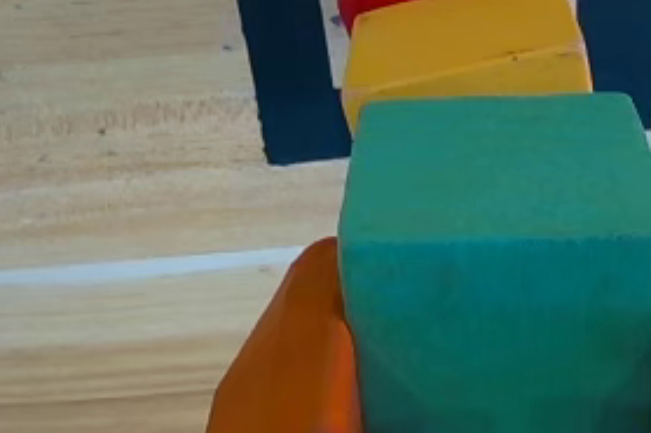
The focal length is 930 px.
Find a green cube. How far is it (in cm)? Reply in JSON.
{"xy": [509, 225], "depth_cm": 11.3}
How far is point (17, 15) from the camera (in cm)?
22.3
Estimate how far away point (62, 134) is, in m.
0.241
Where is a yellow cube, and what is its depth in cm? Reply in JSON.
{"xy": [495, 38], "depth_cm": 15.7}
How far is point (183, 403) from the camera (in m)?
0.291
